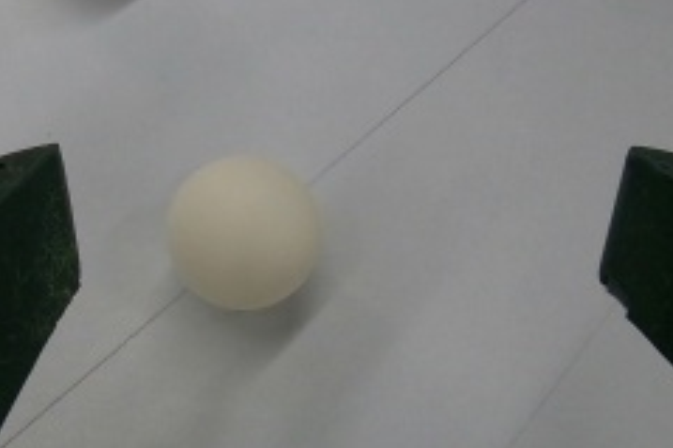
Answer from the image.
How wide do my fingers need to spread to hold the white ball at (246, 229)?
1. 7.3 centimetres 2. 3.7 centimetres 3. 1.0 centimetres 4. 1.9 centimetres
2
Compute the depth of the white ball at (246, 229) in camera coordinates.
1. 6.7 centimetres 2. 14.4 centimetres 3. 3.1 centimetres 4. 1.4 centimetres
2
